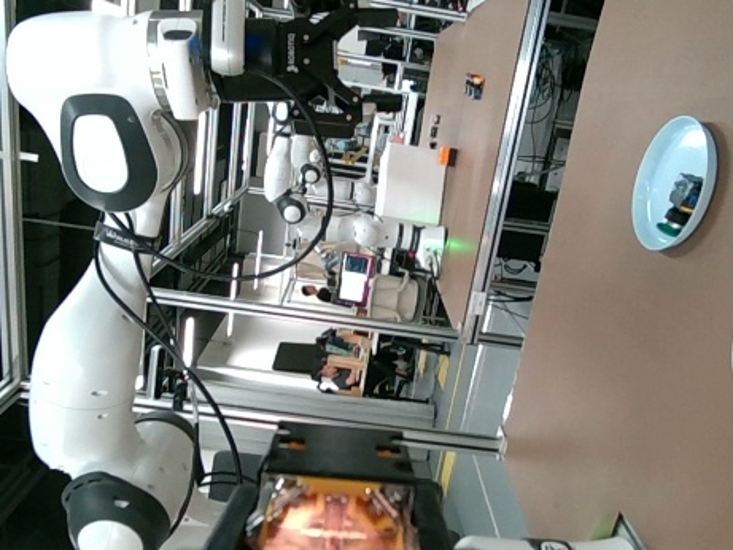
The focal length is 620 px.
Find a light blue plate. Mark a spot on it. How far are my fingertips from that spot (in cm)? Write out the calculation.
Where the fingertips would meet: at (340, 524), depth ≈ 16.4 cm
Light blue plate: at (682, 147), depth ≈ 84.6 cm
Forward = object depth - fingertip depth = 84.6 - 16.4 = 68.2 cm
Right of the fingertips ≈ 42.9 cm
Down from the fingertips ≈ -27.1 cm
Straight-line distance = √(forward² + right² + down²) = √(68.2² + 42.9² + (-27.1)²) = 85.0 cm
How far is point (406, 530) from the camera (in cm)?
13.4
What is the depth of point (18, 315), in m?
1.397
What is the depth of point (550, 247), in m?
1.346
